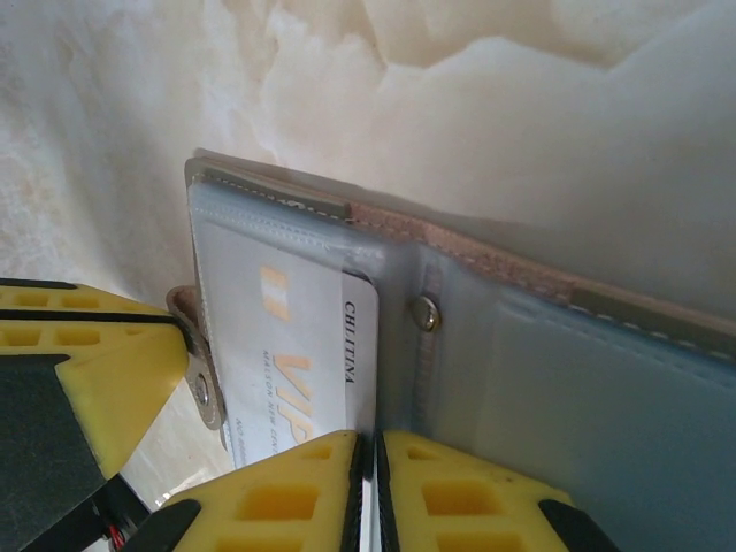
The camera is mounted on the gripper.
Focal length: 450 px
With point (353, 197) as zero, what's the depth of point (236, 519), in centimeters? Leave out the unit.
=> -2.6
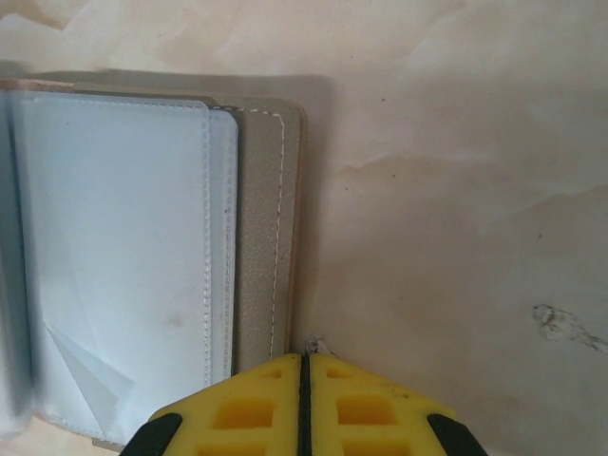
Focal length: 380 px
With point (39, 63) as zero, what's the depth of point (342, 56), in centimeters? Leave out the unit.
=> -2.0
